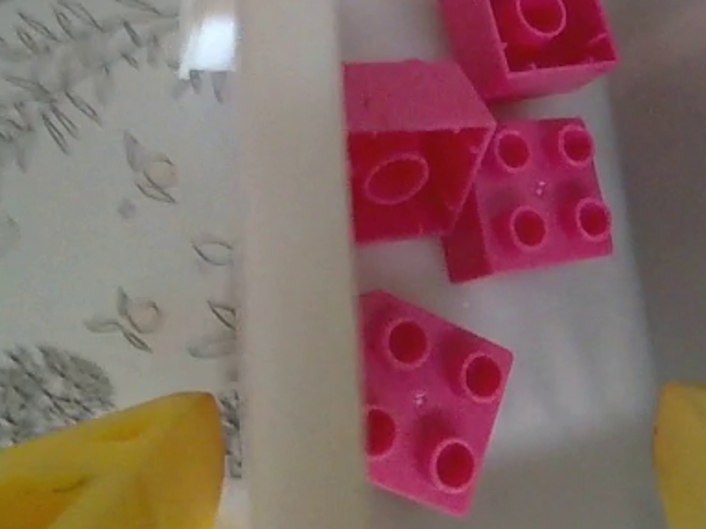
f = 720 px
(1) what's the side-to-side gap from the fingers to the white plastic tray at (273, 273)
(Unit: millimeters)
Solution: The left/right displacement of the white plastic tray at (273, 273) relative to the tool tip is 17 millimetres left.
(2) Up or down, going by the wrist camera, to point the end effector at the white plastic tray at (273, 273)?
Solution: Seen from the hand camera, aiming at the white plastic tray at (273, 273) calls for a shift up.
